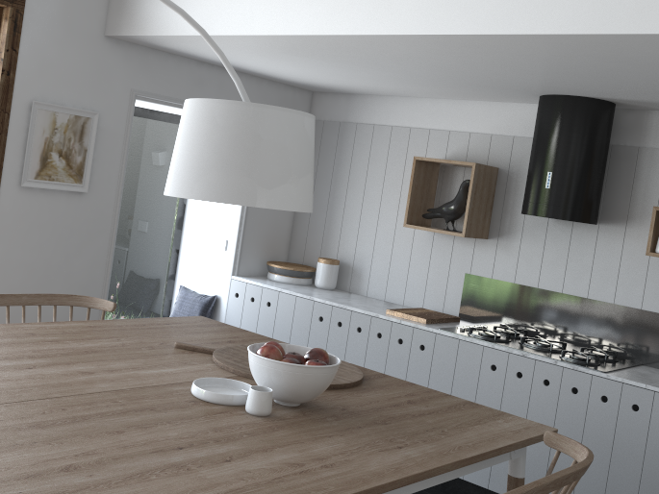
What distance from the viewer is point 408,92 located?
554 cm

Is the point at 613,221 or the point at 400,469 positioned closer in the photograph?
the point at 400,469

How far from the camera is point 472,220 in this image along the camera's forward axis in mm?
5192

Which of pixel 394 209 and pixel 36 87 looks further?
pixel 394 209

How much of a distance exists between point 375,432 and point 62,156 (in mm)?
2844

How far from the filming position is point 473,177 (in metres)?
5.12

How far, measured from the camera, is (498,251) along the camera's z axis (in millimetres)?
5328

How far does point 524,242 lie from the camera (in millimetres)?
5222

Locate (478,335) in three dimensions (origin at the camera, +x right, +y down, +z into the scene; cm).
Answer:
(83, 49, 483)

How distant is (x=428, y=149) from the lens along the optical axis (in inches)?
223

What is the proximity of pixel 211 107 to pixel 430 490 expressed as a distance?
321 centimetres

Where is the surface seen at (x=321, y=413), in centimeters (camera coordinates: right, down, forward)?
(-2, 54, 279)

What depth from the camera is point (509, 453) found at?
295 centimetres

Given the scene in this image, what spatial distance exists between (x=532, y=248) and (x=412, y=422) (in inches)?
102

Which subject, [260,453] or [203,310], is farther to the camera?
[203,310]

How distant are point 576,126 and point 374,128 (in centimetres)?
167

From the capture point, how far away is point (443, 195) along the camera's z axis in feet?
18.3

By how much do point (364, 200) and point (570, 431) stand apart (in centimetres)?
223

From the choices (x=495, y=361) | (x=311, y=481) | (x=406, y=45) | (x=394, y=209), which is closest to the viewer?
(x=311, y=481)

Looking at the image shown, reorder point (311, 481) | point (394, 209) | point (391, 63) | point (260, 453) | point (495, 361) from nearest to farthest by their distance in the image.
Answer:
point (311, 481) → point (260, 453) → point (391, 63) → point (495, 361) → point (394, 209)

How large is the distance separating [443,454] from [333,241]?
12.0ft

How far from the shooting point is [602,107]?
4.64m

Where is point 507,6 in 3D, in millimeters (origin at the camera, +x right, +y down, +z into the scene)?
(677, -922, 3238)
